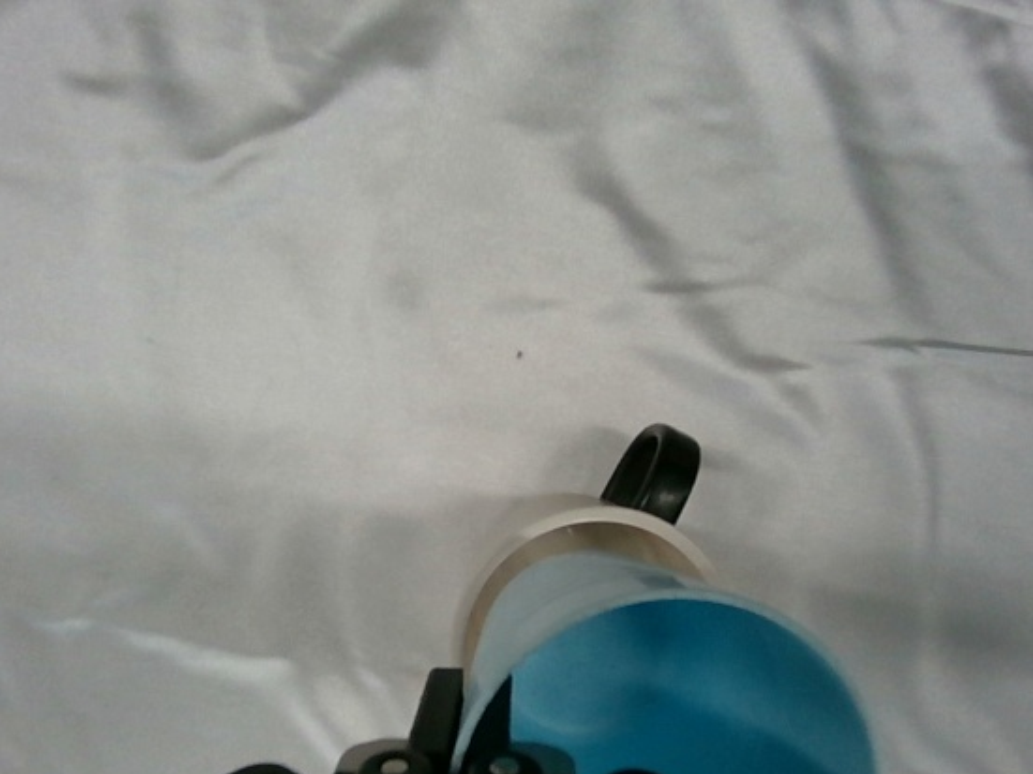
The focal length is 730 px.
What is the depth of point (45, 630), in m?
0.313
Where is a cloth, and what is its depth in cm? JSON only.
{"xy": [306, 282], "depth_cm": 30.9}
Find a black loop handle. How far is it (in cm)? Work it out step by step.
Position in the image: (655, 473)
Edges: (638, 509), (677, 431)
Apparent span = sqrt((677 - 638)^2 + (509 - 431)^2) = 87 px
Physical span: about 3.1 cm
Distance = focal length * physical span / apparent span = 730 * 3.1 / 87 = 26.0 cm
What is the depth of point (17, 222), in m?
0.303
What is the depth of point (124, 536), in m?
0.312
